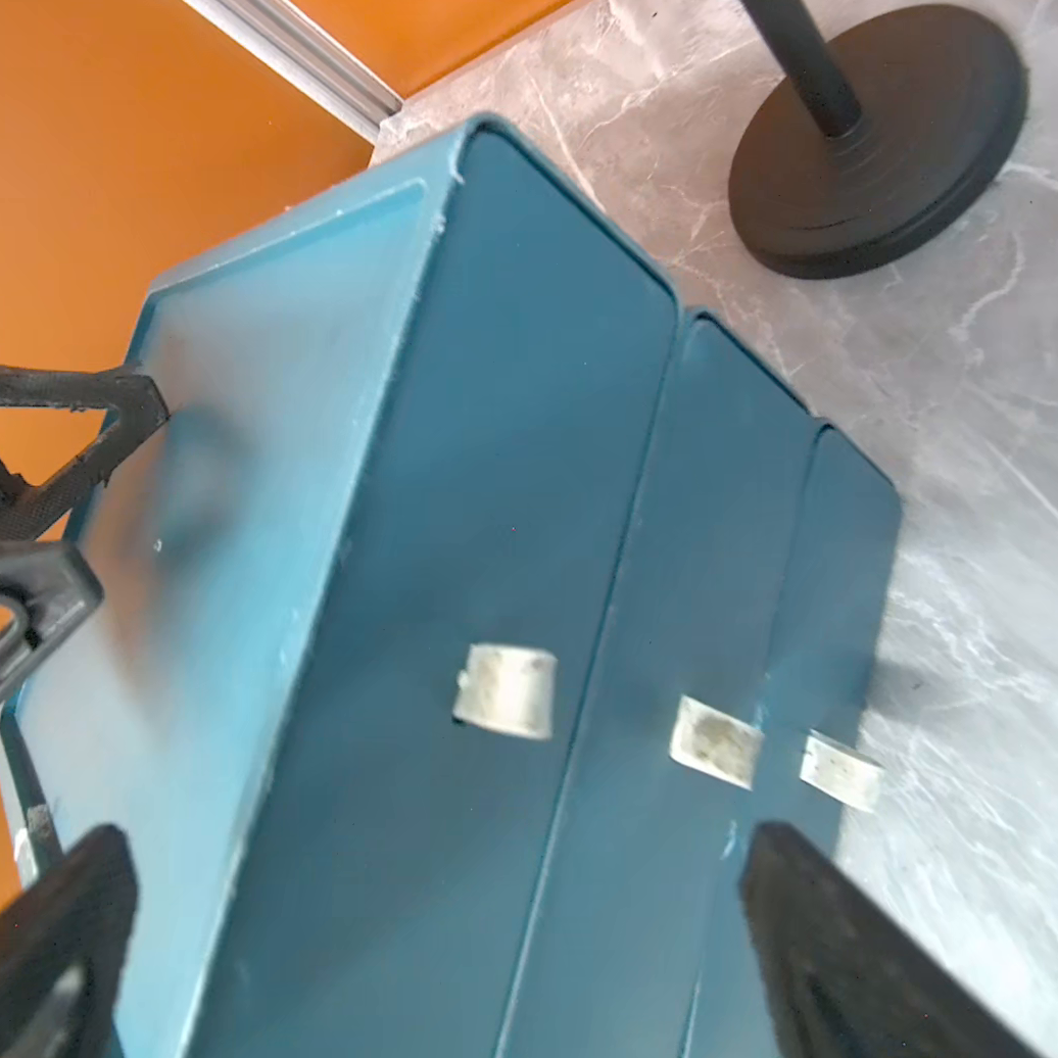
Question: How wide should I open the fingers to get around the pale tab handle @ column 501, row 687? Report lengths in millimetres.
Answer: 18mm.

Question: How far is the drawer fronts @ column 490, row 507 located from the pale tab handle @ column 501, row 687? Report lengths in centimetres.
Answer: 3.1cm.

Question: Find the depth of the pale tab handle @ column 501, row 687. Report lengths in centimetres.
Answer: 12.5cm.

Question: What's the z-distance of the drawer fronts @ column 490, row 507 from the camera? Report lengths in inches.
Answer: 5.2in.

